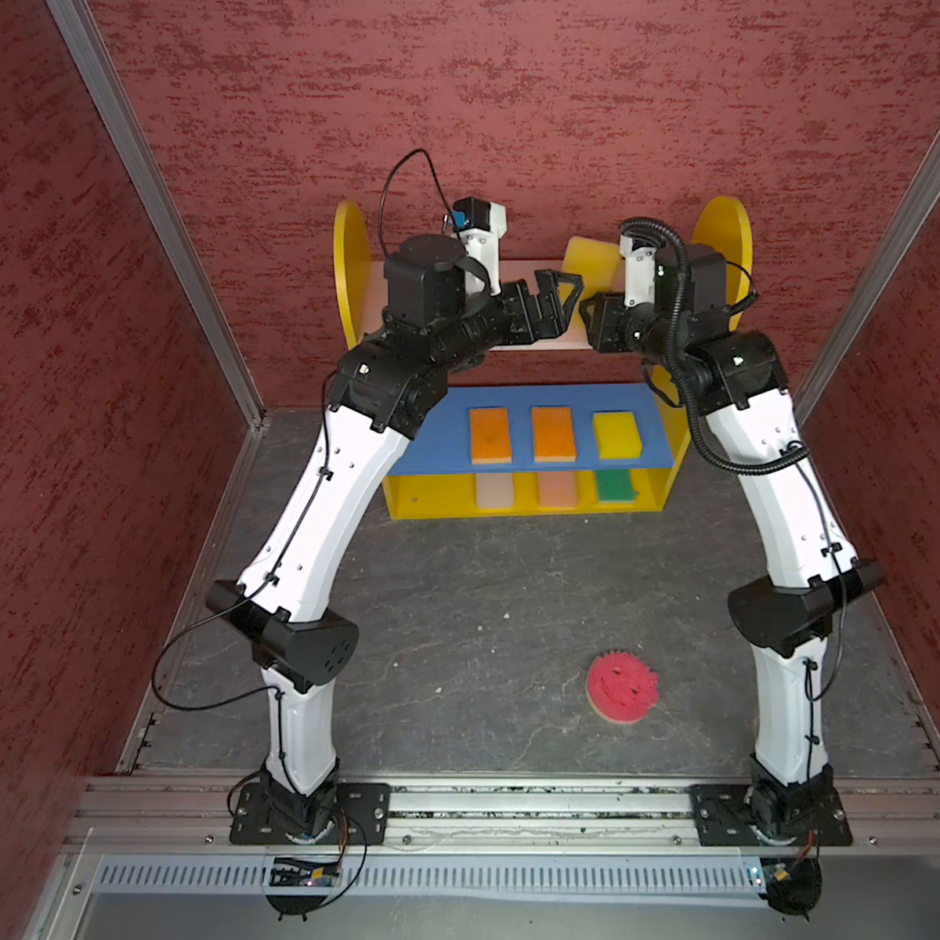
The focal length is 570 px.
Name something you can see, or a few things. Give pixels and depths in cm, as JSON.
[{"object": "green sponge", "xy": [614, 483], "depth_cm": 107.9}, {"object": "small yellow square sponge", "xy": [614, 439], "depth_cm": 97.1}, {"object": "salmon pink sponge", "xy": [557, 489], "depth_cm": 105.9}]
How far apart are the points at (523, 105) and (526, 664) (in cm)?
82.5
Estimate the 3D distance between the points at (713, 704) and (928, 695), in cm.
36.1
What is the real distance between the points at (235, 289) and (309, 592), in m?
0.786
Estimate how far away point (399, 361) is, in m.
0.486
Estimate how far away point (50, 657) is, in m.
0.702
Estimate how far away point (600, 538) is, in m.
1.043
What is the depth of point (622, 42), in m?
0.743
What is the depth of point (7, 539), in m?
0.642
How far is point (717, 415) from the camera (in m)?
0.543
